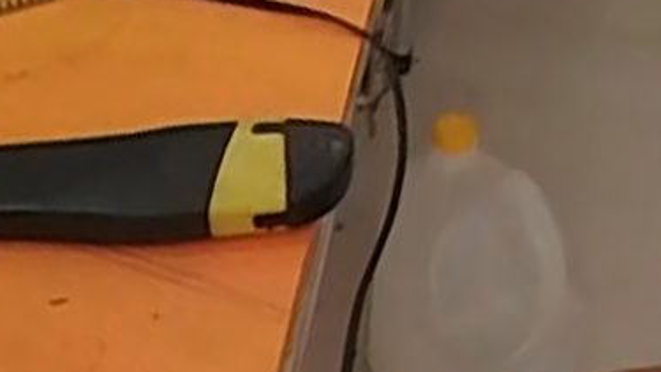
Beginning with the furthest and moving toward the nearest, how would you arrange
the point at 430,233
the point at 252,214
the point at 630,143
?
the point at 630,143 → the point at 430,233 → the point at 252,214

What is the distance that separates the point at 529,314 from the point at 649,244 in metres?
0.312

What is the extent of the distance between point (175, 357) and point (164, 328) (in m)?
0.011

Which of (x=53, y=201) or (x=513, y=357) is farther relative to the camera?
(x=513, y=357)

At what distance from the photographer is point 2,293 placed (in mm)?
375

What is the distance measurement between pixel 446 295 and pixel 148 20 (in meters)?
0.438

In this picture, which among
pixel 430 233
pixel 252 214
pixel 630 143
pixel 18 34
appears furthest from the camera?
pixel 630 143

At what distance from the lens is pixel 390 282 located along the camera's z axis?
2.801ft

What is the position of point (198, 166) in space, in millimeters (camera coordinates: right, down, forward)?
(-39, -6, 384)

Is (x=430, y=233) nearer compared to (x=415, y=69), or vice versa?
(x=430, y=233)

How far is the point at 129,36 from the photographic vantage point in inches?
18.14

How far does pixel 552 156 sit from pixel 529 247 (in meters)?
0.314

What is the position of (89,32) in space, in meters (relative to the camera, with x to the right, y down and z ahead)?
(-0.086, -0.055, 0.458)

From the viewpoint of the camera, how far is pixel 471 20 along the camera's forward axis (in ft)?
3.944

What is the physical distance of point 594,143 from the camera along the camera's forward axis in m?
1.134

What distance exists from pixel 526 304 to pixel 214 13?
0.451 m

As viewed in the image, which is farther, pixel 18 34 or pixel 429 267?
pixel 429 267

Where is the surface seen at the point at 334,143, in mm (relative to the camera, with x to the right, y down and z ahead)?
(1, -13, 395)

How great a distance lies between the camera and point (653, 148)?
44.35 inches

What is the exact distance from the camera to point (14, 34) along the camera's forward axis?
0.454m

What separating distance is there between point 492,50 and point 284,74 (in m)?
0.758

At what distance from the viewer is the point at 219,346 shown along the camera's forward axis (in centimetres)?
36.3

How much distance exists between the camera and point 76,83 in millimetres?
450
